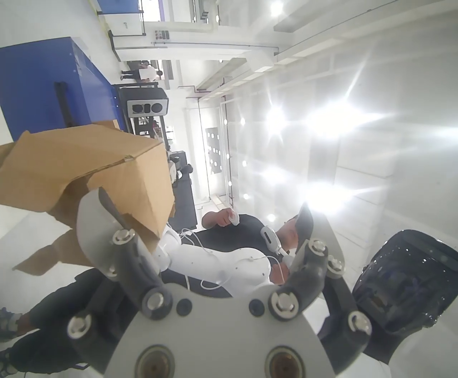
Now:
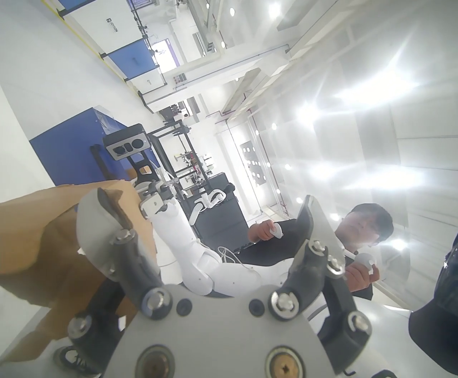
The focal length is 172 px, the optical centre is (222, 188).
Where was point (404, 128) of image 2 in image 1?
[345, 158]
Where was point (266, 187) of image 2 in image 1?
[219, 177]
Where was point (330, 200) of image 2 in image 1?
[271, 202]
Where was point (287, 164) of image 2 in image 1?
[244, 161]
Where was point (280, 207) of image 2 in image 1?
[227, 198]
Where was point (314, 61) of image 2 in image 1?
[295, 73]
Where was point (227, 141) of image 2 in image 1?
[194, 120]
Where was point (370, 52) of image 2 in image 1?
[342, 85]
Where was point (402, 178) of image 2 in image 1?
[330, 198]
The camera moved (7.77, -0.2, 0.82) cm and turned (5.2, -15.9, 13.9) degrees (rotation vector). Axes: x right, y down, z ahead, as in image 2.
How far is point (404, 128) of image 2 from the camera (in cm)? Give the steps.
In image 1: (345, 158)
Lens distortion: too large to triangulate
Depth ~ 369.9 cm
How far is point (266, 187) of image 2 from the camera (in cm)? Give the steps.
In image 1: (219, 177)
Lens distortion: small
With the camera's turn undone = (219, 177) rotated by (-5.2, 15.9, -13.9) degrees = (267, 188)
Parallax in x = 267 - 266 = 1 px, too small to triangulate
Depth ~ 818.6 cm
